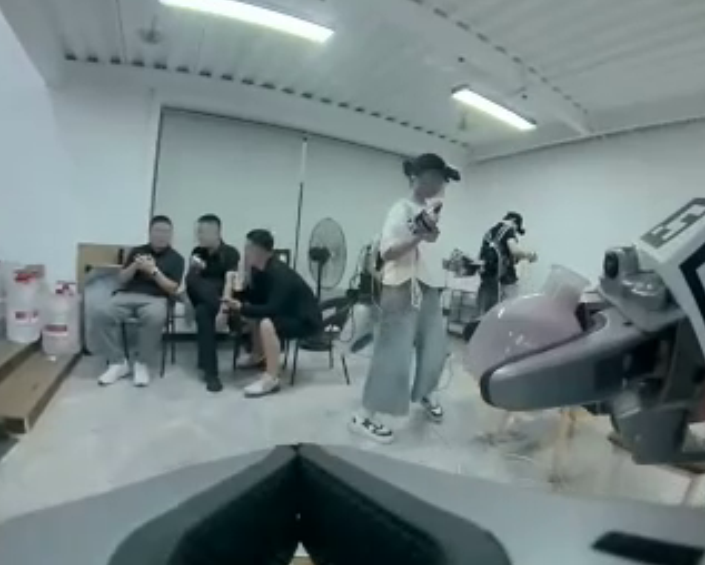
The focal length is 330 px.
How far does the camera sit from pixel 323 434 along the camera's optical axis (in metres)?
1.789

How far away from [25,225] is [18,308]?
1.216 metres

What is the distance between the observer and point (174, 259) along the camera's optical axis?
2.444 meters

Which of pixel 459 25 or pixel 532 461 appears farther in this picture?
pixel 459 25

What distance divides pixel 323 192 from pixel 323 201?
112mm

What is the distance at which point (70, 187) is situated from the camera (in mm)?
2511

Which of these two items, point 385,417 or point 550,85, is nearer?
point 385,417

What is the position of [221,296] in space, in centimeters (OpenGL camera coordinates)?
(-94.8, -11.1, -231.2)

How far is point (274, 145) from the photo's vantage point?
3.679 metres

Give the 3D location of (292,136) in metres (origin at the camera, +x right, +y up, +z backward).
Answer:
(-0.681, 1.756, -3.774)

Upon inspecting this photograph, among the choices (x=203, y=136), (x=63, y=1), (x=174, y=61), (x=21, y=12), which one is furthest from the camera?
(x=203, y=136)

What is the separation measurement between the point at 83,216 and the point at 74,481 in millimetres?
2719

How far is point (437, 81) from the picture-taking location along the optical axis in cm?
309.2

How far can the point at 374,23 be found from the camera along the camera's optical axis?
2.234m

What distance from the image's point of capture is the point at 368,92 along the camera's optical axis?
133.95 inches

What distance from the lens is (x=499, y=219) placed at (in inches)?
183.68

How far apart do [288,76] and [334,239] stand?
5.852 ft

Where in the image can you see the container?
[534, 332]
